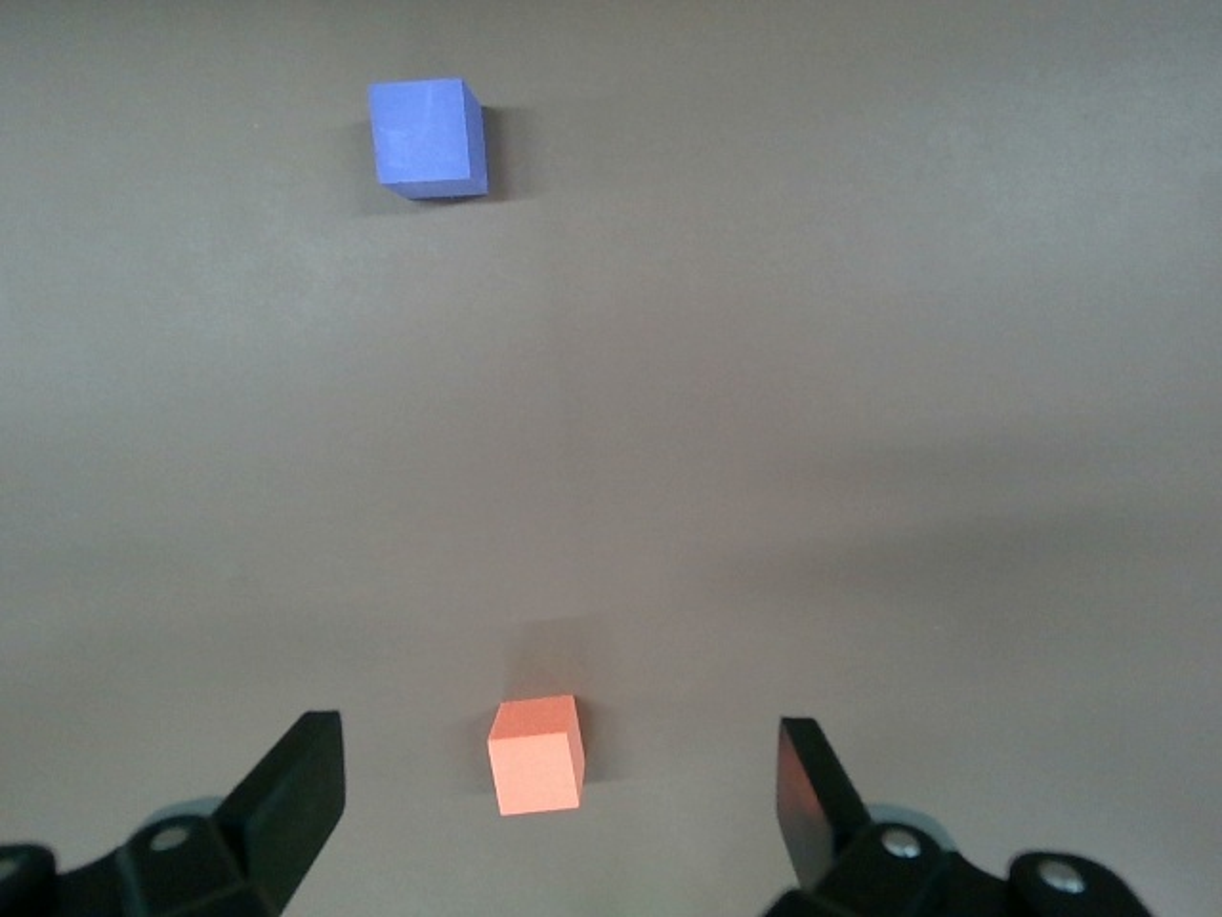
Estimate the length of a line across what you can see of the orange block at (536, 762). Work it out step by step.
Real size ~ 8.2 cm
Opposite edges: (530, 700), (542, 810)
Size in the image = sqrt((542 - 530)**2 + (810 - 700)**2) = 111 px
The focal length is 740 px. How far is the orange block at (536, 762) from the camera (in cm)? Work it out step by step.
Distance = focal length * real size / size in the image = 740 * 8.2 / 111 = 54.7 cm
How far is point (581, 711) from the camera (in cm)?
60.2
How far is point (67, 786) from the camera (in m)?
0.62
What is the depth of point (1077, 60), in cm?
50.2
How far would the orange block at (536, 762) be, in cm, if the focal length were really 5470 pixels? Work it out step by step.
Distance = focal length * real size / size in the image = 5470 * 8.2 / 111 = 404.1 cm
